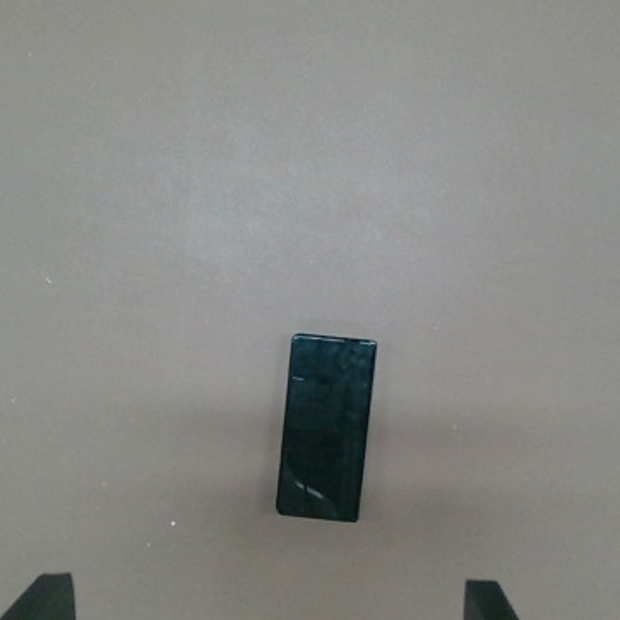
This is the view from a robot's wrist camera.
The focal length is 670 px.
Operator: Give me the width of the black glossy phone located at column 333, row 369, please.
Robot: I'd put it at 2.7 inches.
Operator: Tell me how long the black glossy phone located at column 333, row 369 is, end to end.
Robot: 6.1 inches or so.
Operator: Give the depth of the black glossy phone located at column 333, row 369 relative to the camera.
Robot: Approximately 21.8 inches.
